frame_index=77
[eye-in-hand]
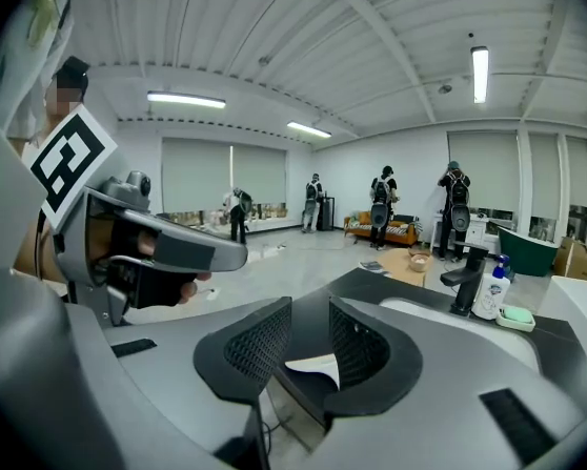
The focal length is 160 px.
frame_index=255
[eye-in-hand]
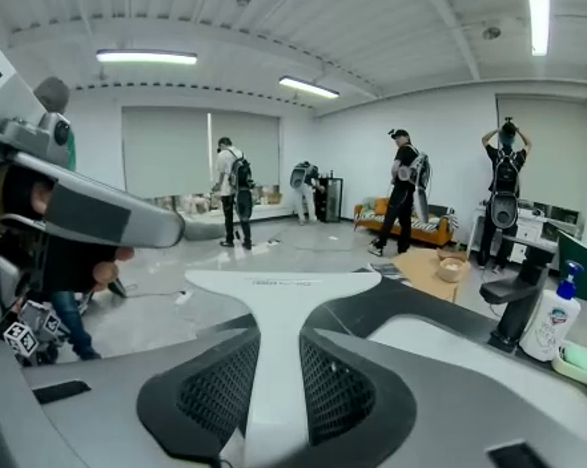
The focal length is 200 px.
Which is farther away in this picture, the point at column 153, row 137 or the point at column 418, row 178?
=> the point at column 153, row 137
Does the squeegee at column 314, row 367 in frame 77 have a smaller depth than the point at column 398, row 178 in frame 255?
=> yes
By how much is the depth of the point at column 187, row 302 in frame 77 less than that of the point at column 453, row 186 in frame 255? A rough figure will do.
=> 4 feet
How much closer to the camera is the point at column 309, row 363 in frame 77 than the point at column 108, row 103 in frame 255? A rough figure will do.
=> 7 feet
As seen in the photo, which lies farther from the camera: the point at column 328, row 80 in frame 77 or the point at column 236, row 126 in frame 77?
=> the point at column 236, row 126 in frame 77
